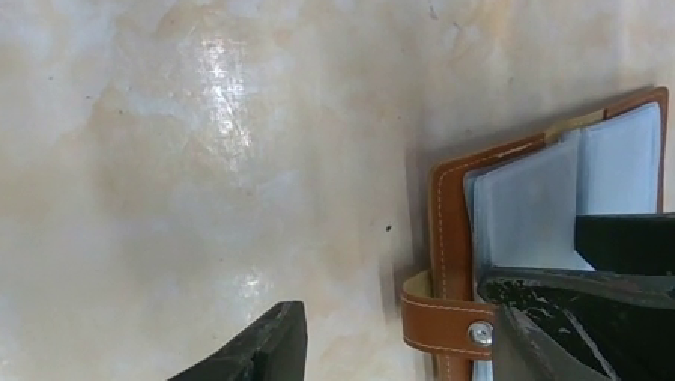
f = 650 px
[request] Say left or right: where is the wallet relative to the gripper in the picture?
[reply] right
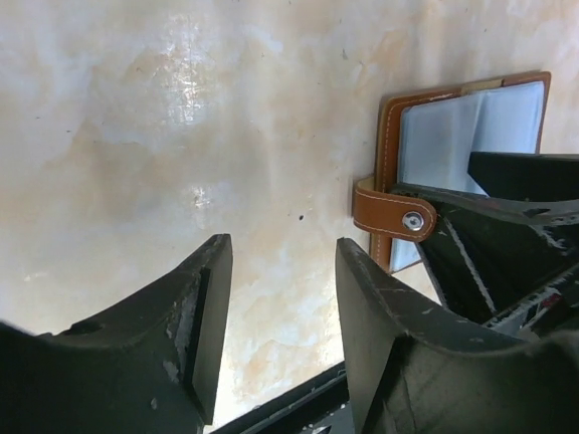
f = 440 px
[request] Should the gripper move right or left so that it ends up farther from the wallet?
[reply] left
